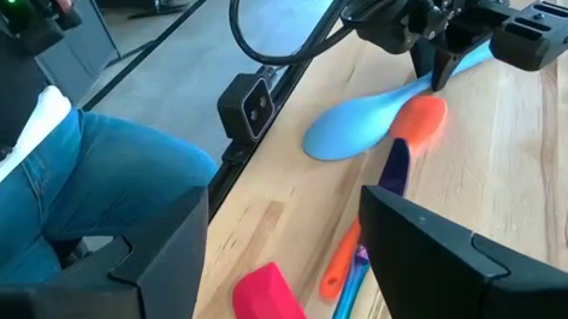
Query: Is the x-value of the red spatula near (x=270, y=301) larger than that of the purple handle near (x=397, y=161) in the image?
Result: No.
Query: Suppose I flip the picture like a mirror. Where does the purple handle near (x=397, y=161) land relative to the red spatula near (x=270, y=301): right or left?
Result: Left.
